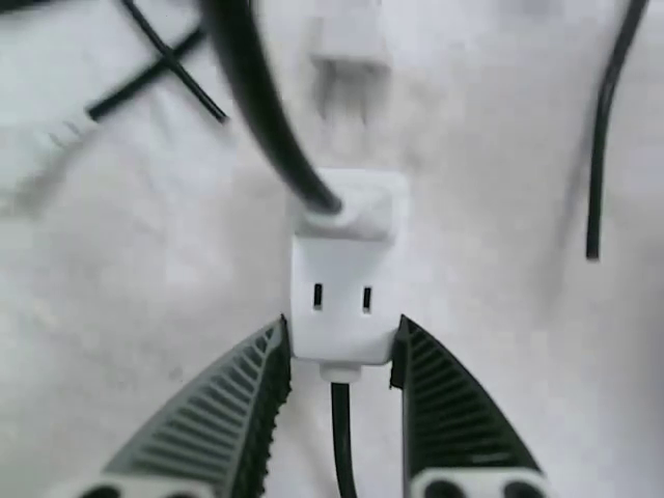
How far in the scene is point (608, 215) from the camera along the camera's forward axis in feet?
0.468

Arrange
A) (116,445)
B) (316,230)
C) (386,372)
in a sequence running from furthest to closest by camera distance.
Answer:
(116,445)
(386,372)
(316,230)

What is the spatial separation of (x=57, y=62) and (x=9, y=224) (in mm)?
62

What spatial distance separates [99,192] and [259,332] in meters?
0.092

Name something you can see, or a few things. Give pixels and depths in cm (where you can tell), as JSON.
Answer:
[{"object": "small white outlet socket", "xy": [343, 296], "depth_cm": 11.6}, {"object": "thick black cable", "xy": [259, 104]}, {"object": "blurred two-prong plug", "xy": [348, 52], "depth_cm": 13.9}]

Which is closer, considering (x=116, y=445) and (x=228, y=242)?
(x=228, y=242)

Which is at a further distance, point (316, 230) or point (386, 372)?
point (386, 372)

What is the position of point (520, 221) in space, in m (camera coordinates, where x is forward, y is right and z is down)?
(0.147, 0.058, -0.009)

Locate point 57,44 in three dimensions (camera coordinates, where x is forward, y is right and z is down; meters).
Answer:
(0.161, -0.095, -0.070)

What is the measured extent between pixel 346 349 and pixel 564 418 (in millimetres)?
87

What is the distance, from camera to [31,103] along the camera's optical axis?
16.6 cm

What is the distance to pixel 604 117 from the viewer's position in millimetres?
133

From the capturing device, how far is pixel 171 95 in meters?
0.158

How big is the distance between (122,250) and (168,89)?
0.194ft

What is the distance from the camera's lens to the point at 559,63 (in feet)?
0.451

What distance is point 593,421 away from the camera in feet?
0.502

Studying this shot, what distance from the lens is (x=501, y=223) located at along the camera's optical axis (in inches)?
5.82

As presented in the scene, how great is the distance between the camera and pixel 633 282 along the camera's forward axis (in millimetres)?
145
